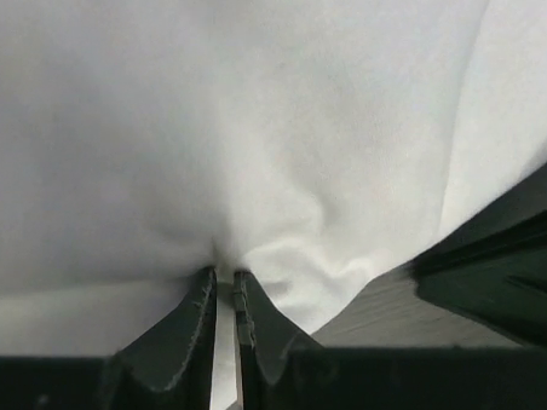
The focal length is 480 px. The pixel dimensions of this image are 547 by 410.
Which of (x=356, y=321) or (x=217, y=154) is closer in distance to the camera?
(x=217, y=154)

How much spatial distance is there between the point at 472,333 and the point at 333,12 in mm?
210

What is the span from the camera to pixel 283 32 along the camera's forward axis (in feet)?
0.465

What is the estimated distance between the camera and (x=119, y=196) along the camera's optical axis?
0.139 metres

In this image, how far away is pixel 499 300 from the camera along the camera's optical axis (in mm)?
201

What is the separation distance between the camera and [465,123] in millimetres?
196

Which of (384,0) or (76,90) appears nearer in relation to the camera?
(76,90)

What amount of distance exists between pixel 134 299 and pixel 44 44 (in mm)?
84

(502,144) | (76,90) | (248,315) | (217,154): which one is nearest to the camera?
(248,315)

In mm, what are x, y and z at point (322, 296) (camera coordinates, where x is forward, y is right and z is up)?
(188, 19, -36)

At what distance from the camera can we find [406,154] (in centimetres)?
18.0

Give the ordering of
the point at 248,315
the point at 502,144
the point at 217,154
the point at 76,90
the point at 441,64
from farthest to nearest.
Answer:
the point at 502,144
the point at 441,64
the point at 217,154
the point at 76,90
the point at 248,315

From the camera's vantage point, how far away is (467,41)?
177 mm

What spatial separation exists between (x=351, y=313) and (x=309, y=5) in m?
0.132

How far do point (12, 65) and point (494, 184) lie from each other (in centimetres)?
20.0

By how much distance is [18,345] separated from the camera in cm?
14.6

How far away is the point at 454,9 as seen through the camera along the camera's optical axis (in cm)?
16.6

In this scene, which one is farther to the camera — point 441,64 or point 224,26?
point 441,64

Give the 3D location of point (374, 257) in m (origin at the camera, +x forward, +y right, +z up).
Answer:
(0.196, 0.041, -0.021)

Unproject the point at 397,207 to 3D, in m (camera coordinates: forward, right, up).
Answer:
(0.191, 0.048, -0.001)

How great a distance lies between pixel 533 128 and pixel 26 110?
0.203 metres

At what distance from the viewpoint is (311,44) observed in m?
0.147

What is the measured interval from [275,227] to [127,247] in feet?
0.163
